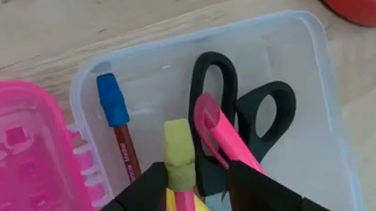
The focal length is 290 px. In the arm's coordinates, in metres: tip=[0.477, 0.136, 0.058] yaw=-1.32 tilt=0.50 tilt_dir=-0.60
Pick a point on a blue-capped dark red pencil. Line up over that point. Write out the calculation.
Blue-capped dark red pencil: pixel (119, 130)
Where the gripper would land: (195, 170)
Gap right in the image ≈ -0.019 m
Gap up in the image ≈ 0.012 m
Image right, in the arm's axes = (cos(yaw), sin(yaw)) = (cos(-1.32), sin(-1.32)) = (0.248, -0.969)
Image up, in the arm's axes = (-sin(yaw), cos(yaw)) = (0.969, 0.248)
Move = gap right × image right + gap up × image up = -0.019 × (0.248, -0.969) + 0.012 × (0.969, 0.248) = (0.007, 0.021) m
New position = tip + move = (0.477, 0.136) + (0.007, 0.021) = (0.484, 0.157) m
Distance to move = √(0.007² + 0.021²) = 0.022 m
Lined up to begin with (within 0.02 m)? 0.022 ≥ 0.02, so no
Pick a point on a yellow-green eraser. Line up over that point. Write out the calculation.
Yellow-green eraser: pixel (180, 166)
Where the gripper would land: (195, 170)
Gap right in the image ≈ -0.007 m
Gap up in the image ≈ 0.002 m
Image right, in the arm's axes = (cos(yaw), sin(yaw)) = (cos(-1.32), sin(-1.32)) = (0.248, -0.969)
Image up, in the arm's axes = (-sin(yaw), cos(yaw)) = (0.969, 0.248)
Move = gap right × image right + gap up × image up = -0.007 × (0.248, -0.969) + 0.002 × (0.969, 0.248) = (0.000, 0.007) m
New position = tip + move = (0.477, 0.136) + (0.000, 0.007) = (0.477, 0.143) m
Distance to move = √(0.000² + 0.007²) = 0.007 m
Lined up to begin with (within 0.02 m)? 0.007 < 0.02, so yes
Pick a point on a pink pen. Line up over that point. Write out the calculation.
Pink pen: pixel (225, 137)
Where the gripper would land: (195, 170)
Gap right in the image ≈ 0.032 m
Gap up in the image ≈ 0.008 m
Image right, in the arm's axes = (cos(yaw), sin(yaw)) = (cos(-1.32), sin(-1.32)) = (0.248, -0.969)
Image up, in the arm's axes = (-sin(yaw), cos(yaw)) = (0.969, 0.248)
Move = gap right × image right + gap up × image up = 0.032 × (0.248, -0.969) + 0.008 × (0.969, 0.248) = (0.016, -0.029) m
New position = tip + move = (0.477, 0.136) + (0.016, -0.029) = (0.493, 0.107) m
Distance to move = √(0.016² + (-0.029)²) = 0.033 m
Lined up to begin with (within 0.02 m)? 0.033 ≥ 0.02, so no
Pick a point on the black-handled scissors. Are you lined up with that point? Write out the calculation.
Black-handled scissors: pixel (251, 124)
Where the gripper would land: (195, 170)
Gap right in the image ≈ 0.055 m
Gap up in the image ≈ 0.015 m
Image right, in the arm's axes = (cos(yaw), sin(yaw)) = (cos(-1.32), sin(-1.32)) = (0.248, -0.969)
Image up, in the arm's axes = (-sin(yaw), cos(yaw)) = (0.969, 0.248)
Move = gap right × image right + gap up × image up = 0.055 × (0.248, -0.969) + 0.015 × (0.969, 0.248) = (0.028, -0.050) m
New position = tip + move = (0.477, 0.136) + (0.028, -0.050) = (0.505, 0.086) m
Distance to move = √(0.028² + (-0.050)²) = 0.057 m
Lined up (within 0.02 m)? 0.057 ≥ 0.02, so no
